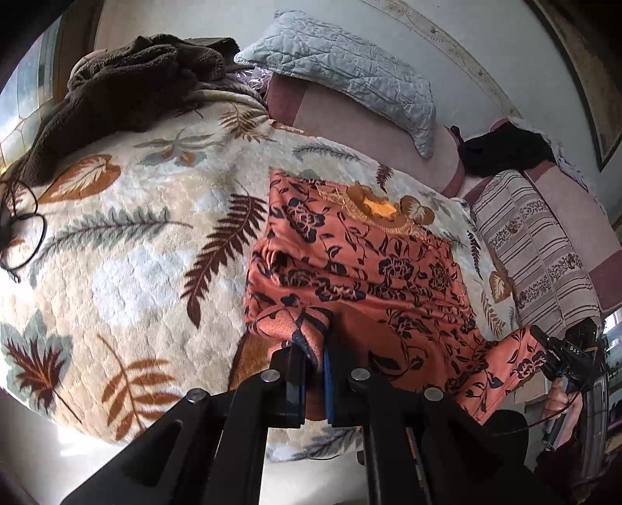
**Check which of the pale quilted pillow at 350,74 and the leaf-patterned blanket at 128,241 is farther from the camera.**
pale quilted pillow

**Distance of the point at 321,120 from the lens? Answer in millimetres.**
589

**What's the 3D distance the leaf-patterned blanket at 128,241 to the pale quilted pillow at 350,74? Answer in millimetres.**
594

